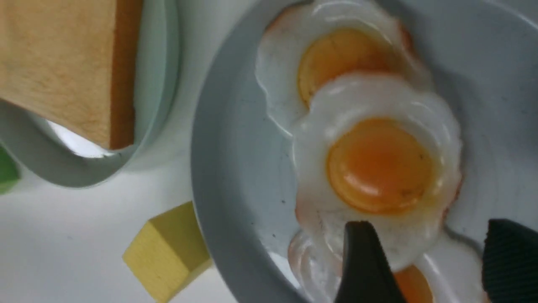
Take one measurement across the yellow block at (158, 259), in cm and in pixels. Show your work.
True span ≈ 4.3 cm
Edge pixels: (136, 277), (199, 228)
Apparent span = √((199 − 136)² + (277 − 228)²) = 80 px
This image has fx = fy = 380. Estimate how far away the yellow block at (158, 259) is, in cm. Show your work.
Distance = focal length × true span ÷ apparent span = 380 × 4.3 ÷ 80 = 20.4 cm
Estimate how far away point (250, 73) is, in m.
0.185
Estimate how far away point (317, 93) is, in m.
0.164
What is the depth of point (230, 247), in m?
0.207
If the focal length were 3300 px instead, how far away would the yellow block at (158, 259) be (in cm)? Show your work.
Distance = focal length × true span ÷ apparent span = 3300 × 4.3 ÷ 80 = 177.4 cm
